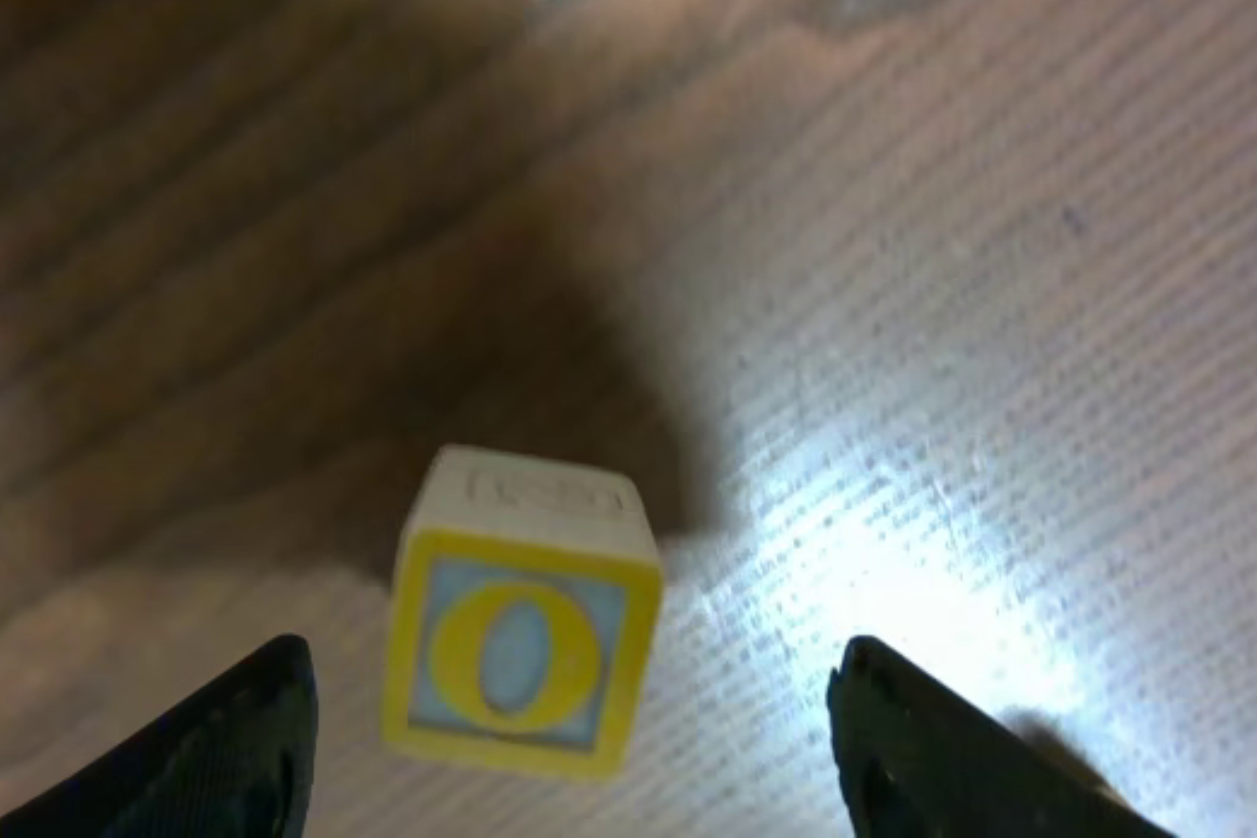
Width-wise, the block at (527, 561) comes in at 2.9 centimeters.
